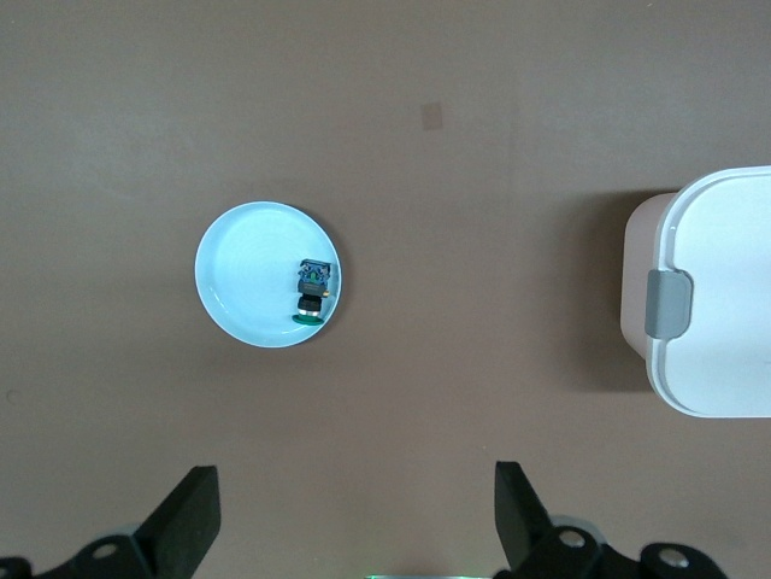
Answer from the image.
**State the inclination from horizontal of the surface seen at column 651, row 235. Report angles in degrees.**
79 degrees

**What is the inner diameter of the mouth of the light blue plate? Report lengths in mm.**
174 millimetres

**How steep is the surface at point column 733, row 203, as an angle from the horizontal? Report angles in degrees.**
1 degree

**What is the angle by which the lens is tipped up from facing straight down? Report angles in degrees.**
12 degrees

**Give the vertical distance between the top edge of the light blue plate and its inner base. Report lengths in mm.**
15 millimetres

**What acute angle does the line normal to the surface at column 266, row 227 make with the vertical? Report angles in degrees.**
2 degrees

